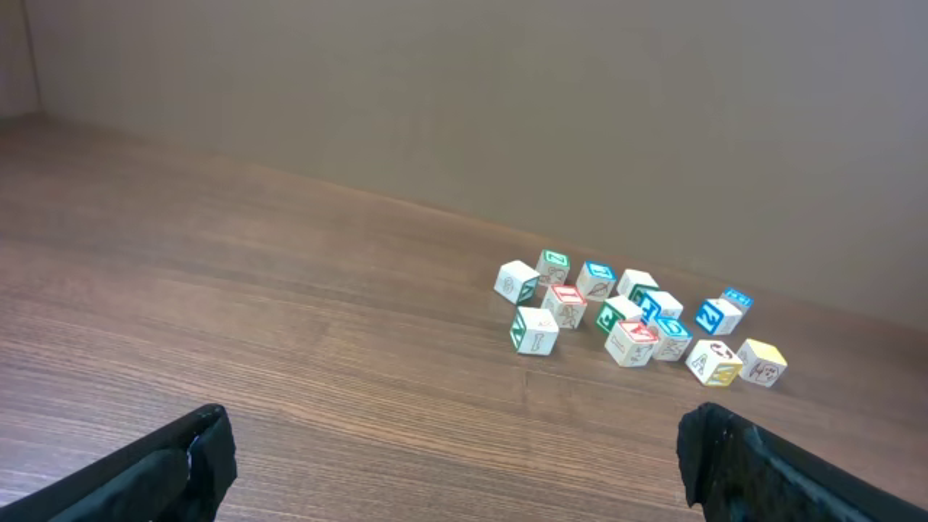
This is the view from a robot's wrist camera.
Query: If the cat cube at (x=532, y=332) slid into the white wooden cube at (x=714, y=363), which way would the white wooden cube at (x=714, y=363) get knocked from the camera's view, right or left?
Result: right
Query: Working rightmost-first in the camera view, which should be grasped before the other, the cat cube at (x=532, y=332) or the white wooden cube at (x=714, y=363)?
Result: the white wooden cube
